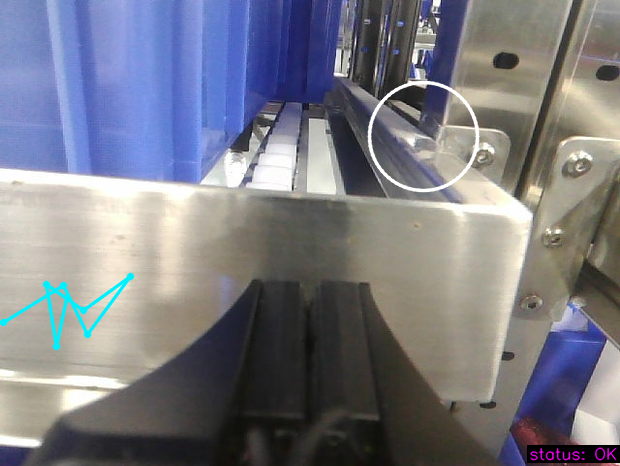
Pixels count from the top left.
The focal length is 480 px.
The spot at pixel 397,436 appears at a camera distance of 6 centimeters.
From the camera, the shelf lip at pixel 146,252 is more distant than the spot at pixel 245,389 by 5 centimeters.
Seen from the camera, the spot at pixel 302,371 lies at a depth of 8 centimeters.
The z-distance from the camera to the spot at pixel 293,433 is 7 centimeters.
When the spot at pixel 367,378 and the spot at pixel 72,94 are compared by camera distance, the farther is the spot at pixel 72,94.
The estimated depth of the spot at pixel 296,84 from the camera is 56 centimeters.
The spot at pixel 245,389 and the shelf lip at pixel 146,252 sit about 6 centimeters from each other.
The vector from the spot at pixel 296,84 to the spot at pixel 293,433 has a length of 52 centimeters.
